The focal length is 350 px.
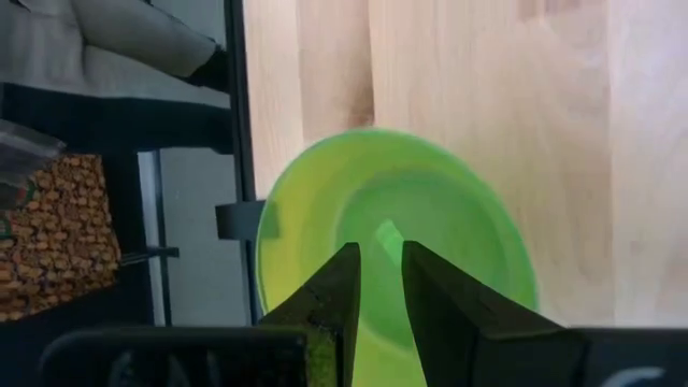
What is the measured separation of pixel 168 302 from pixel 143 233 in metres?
0.389

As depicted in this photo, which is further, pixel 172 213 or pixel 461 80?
pixel 172 213

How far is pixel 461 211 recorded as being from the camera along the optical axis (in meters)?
0.147

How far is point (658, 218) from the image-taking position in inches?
4.50

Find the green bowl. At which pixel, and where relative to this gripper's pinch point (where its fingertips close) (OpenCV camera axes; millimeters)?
[398, 215], offset (14, -9, 54)

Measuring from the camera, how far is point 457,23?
0.489ft

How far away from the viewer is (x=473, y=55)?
146 millimetres

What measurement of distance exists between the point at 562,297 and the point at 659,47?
91 millimetres

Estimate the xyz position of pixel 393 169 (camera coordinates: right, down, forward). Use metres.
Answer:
(0.022, -0.012, 0.160)

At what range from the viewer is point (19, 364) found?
123.3cm

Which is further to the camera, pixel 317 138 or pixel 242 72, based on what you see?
pixel 242 72

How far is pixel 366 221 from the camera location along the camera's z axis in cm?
17.3

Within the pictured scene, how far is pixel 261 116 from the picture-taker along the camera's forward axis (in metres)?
0.228

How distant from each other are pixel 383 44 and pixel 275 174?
0.102 meters

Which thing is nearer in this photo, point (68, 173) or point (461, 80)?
point (461, 80)

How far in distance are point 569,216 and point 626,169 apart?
0.94 inches

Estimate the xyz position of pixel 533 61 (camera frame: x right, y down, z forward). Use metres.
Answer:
(0.073, -0.051, 0.133)

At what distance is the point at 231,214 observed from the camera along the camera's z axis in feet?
0.782
